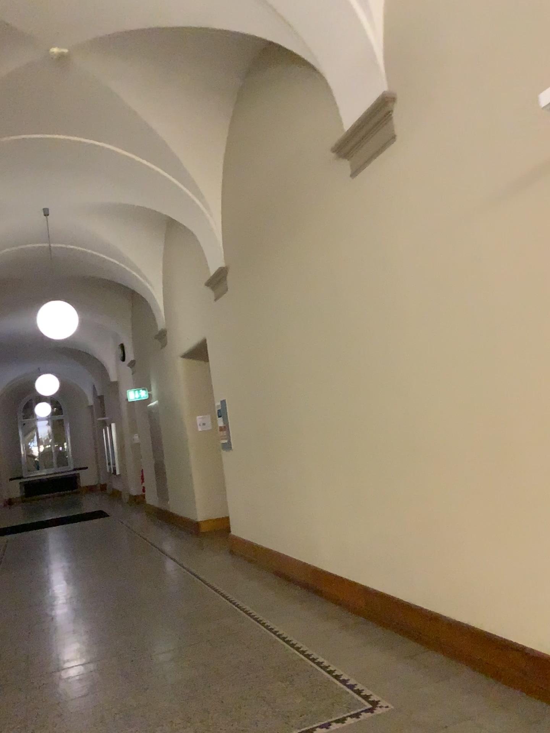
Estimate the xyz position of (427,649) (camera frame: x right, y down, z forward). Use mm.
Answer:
(906, 1725, 3598)

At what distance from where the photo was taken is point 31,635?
4.64 metres

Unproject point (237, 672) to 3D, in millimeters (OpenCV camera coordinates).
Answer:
(-213, 1864, 3604)

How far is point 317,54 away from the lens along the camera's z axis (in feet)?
13.0

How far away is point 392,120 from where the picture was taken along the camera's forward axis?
3.62 metres

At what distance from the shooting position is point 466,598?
3.32 metres

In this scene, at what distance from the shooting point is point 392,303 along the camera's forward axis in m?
3.78

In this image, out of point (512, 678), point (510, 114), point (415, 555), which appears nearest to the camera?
point (510, 114)

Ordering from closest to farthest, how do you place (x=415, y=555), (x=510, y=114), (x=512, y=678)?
(x=510, y=114), (x=512, y=678), (x=415, y=555)

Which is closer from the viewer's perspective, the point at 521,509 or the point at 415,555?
the point at 521,509

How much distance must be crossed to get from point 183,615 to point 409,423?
8.17 feet

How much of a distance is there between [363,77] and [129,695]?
4.03 metres

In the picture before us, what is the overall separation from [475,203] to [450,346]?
764 mm

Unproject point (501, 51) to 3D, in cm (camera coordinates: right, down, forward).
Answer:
(104, -141, 278)

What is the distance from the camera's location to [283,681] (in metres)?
3.40

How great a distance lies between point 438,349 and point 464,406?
0.36 m

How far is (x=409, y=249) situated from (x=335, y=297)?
38.3 inches

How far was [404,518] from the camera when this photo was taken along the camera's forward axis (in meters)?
3.86

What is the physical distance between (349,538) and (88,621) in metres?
2.20

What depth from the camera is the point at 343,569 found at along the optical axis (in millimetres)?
4656

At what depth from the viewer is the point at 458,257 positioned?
3.18 metres
